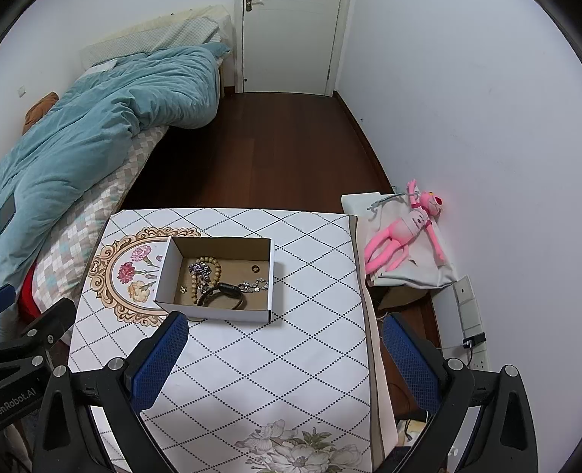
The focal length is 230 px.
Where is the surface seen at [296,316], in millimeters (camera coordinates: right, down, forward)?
(10, 133, 374)

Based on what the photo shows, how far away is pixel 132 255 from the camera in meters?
0.405

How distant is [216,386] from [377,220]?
0.760m

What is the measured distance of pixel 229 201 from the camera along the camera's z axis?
3.580ft

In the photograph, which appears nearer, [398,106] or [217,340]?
[217,340]

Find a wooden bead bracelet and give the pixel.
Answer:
(218,268)

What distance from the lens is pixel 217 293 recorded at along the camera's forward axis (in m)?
0.380

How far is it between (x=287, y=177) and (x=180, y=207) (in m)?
0.568

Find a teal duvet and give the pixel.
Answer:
[78,141]

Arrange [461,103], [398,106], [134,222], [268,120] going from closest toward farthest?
[134,222] → [461,103] → [398,106] → [268,120]

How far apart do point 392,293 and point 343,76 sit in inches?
73.13

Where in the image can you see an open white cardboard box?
(165,272)

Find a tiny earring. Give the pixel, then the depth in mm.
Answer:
(182, 289), 373 mm

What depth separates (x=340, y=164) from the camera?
1.329 meters

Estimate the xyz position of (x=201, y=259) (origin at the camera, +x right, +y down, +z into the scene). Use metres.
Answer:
(-0.164, 0.041, 0.407)

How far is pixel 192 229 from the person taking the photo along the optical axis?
0.454 meters

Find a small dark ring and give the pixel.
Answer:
[254,269]

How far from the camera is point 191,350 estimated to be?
1.052 feet

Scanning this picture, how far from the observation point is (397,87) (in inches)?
36.80

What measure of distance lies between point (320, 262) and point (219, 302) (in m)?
0.198

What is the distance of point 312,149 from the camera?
4.544ft

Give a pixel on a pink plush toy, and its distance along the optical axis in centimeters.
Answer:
[403, 232], 77.0 centimeters

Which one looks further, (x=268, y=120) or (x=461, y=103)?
(x=268, y=120)
